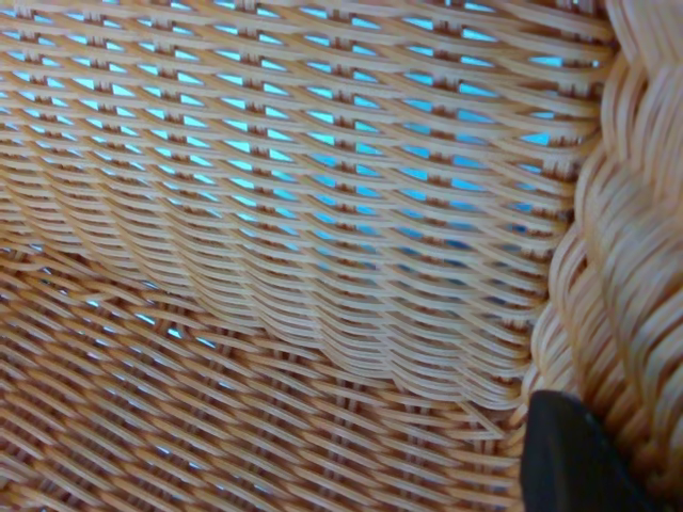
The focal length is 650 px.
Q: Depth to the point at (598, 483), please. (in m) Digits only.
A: 0.092
